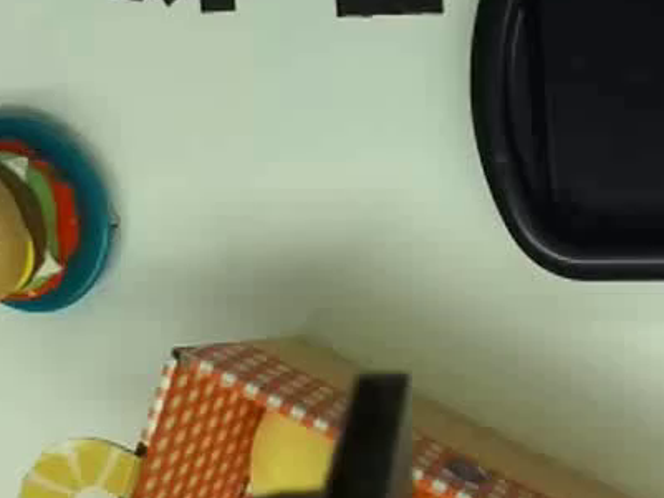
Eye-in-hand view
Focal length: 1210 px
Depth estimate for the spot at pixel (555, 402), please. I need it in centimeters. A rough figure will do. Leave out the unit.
56
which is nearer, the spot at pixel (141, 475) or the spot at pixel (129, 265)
spot at pixel (141, 475)
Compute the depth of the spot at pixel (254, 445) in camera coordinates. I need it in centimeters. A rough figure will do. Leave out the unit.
56
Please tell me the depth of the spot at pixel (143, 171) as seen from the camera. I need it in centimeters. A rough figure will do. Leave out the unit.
61
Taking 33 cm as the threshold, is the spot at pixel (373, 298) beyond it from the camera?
yes
